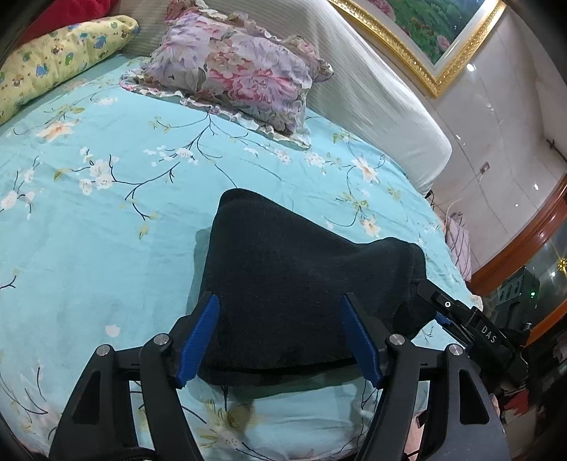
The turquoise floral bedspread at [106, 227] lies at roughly 16cm from the camera.
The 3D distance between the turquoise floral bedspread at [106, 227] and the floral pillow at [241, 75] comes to 38cm.
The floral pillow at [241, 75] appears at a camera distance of 35cm.
